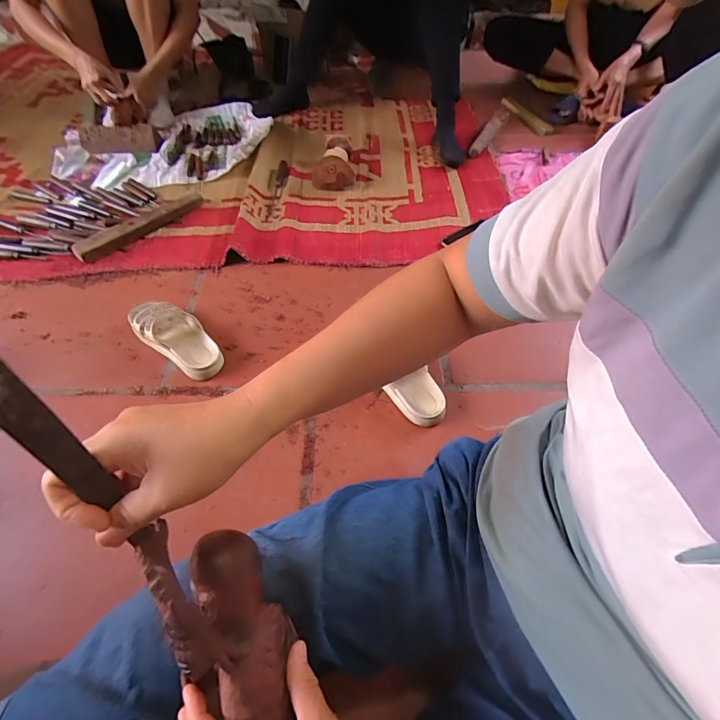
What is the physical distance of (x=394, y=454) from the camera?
0.644 m

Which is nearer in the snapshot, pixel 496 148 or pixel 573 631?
pixel 573 631

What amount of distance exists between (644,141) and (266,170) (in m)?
1.140

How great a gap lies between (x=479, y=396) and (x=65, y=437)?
0.622 metres

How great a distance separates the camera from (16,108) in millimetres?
1312

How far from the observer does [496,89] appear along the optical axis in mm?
1530

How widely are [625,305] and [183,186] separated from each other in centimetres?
113.9

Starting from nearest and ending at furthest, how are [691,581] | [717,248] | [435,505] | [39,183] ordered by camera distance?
[717,248]
[691,581]
[435,505]
[39,183]

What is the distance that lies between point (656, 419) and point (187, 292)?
85.3 centimetres

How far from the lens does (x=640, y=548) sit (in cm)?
21.2

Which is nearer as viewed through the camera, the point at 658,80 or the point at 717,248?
the point at 717,248

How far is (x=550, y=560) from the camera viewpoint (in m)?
0.295

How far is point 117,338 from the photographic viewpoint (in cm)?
77.4

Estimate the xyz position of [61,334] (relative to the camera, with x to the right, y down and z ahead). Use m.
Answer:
(-0.571, -0.049, 0.775)

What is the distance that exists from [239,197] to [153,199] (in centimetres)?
21.2

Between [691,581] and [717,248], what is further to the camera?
[691,581]

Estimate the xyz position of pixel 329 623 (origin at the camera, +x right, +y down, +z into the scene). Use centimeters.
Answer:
(-2.7, 23.1, 35.5)

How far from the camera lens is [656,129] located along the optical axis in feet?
0.602

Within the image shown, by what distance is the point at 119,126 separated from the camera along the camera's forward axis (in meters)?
1.127

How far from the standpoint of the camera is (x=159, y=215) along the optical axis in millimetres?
947

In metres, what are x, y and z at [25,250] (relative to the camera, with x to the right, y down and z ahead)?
(-0.744, -0.243, 0.898)

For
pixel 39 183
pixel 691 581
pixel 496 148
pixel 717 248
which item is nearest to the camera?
pixel 717 248

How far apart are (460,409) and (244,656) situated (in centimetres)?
50.6
